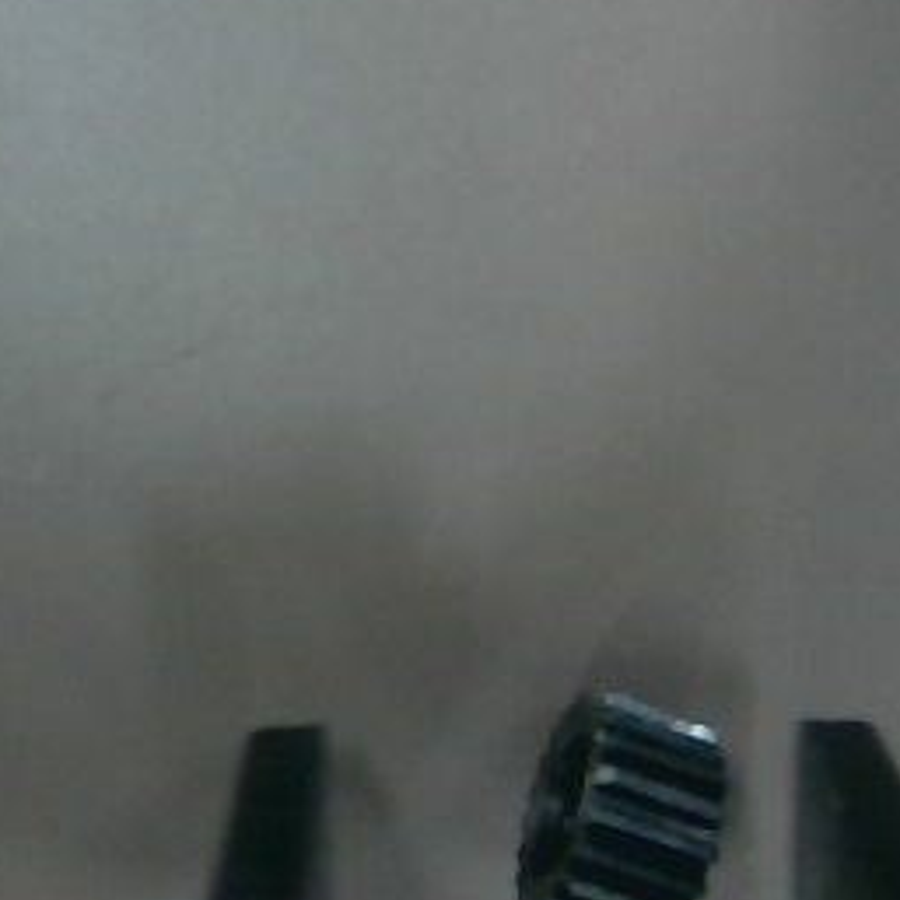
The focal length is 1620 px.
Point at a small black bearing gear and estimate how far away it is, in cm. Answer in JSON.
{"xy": [625, 824], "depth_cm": 14.9}
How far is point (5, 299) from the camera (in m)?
0.149
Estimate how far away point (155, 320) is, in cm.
15.0
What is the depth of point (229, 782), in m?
0.160
